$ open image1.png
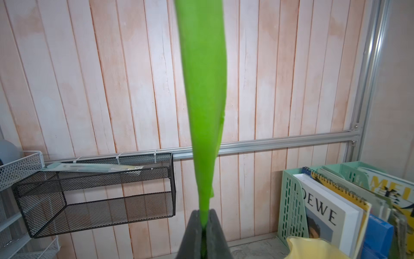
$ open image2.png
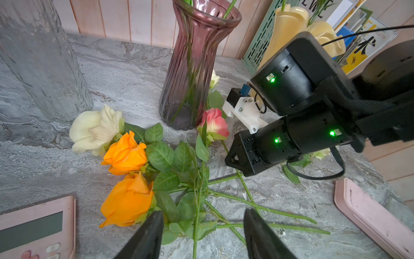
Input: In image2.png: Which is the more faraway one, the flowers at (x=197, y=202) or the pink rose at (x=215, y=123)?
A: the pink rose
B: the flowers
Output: A: the pink rose
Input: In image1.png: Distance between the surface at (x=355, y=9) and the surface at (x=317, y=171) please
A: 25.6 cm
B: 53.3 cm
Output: B: 53.3 cm
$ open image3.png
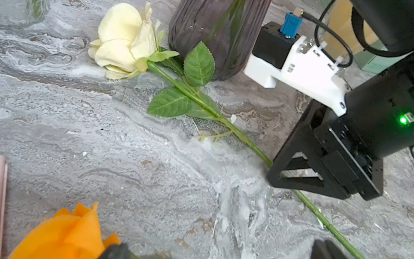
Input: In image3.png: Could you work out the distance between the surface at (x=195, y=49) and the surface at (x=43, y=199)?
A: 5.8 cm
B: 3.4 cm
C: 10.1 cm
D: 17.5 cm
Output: D: 17.5 cm
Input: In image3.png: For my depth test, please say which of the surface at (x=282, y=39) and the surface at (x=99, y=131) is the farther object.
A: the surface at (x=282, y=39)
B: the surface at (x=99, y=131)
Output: B: the surface at (x=99, y=131)
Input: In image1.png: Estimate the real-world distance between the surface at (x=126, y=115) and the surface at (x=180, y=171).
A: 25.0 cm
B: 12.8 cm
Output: A: 25.0 cm
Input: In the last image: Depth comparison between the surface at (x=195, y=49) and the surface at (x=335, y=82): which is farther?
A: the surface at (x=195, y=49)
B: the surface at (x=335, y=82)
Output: A: the surface at (x=195, y=49)
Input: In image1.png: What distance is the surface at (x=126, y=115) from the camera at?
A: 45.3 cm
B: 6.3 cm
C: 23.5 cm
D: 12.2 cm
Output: A: 45.3 cm
